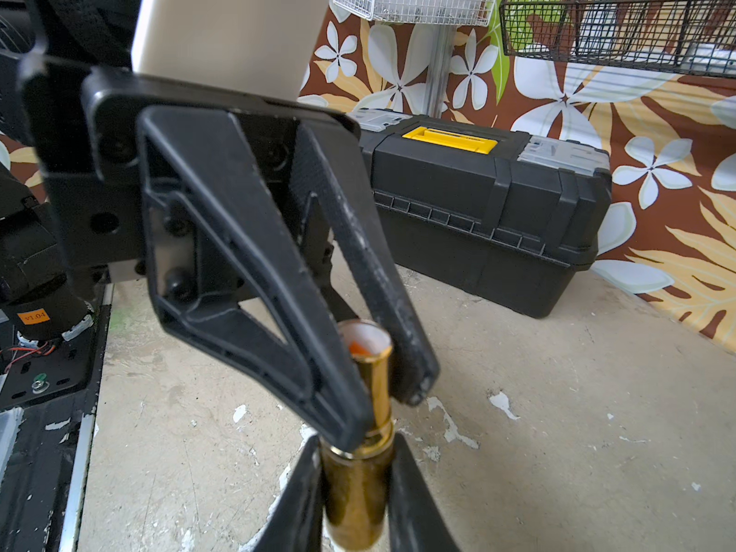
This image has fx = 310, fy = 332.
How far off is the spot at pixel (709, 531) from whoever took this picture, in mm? 267mm from the camera.
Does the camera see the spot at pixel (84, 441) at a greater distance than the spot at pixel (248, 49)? yep
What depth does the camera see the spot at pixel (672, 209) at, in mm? 474mm or so.
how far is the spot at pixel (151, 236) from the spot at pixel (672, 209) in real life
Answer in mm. It's about 643mm.
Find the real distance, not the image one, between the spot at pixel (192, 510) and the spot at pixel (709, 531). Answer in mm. My estimate is 420mm.
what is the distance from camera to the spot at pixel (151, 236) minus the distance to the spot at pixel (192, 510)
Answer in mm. That's about -163mm.
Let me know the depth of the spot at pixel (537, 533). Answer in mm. I'd say 254mm.
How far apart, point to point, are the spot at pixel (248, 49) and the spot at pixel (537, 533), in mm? Somewhere around 347mm.
